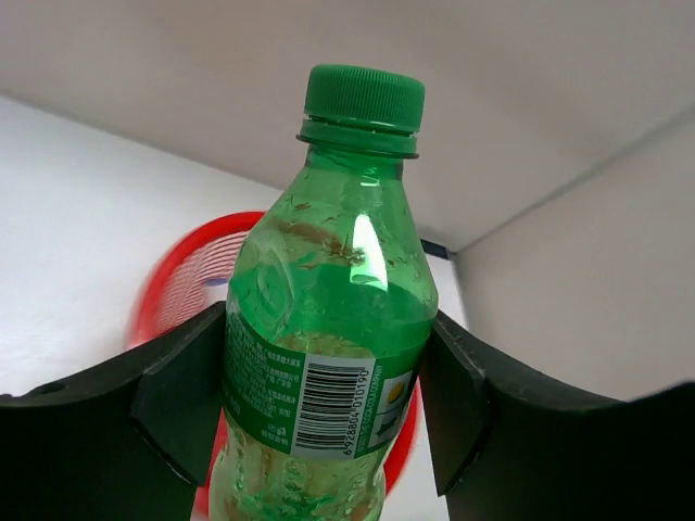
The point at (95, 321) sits 0.455 m from the camera.
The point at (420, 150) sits 0.641 m from the camera.
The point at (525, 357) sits 0.762 m from the camera.
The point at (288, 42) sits 0.470 m from the camera.
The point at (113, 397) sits 0.070 m from the camera.
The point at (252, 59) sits 0.485 m from the camera.
